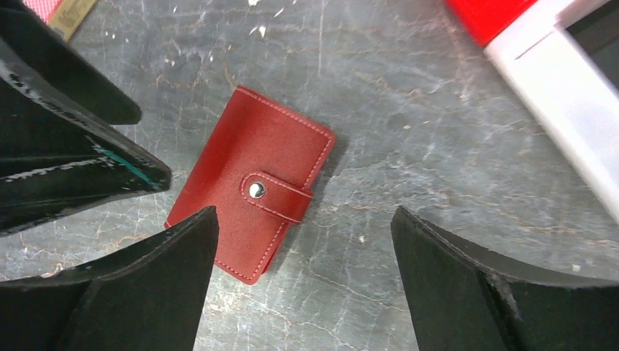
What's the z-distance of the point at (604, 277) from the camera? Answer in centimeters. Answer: 17.0
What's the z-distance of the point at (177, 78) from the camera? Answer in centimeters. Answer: 23.3
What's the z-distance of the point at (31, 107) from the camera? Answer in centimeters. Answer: 11.2
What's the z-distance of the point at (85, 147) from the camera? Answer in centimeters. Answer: 13.1
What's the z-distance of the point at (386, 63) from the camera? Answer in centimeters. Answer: 20.5
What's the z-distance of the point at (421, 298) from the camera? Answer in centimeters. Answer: 11.1
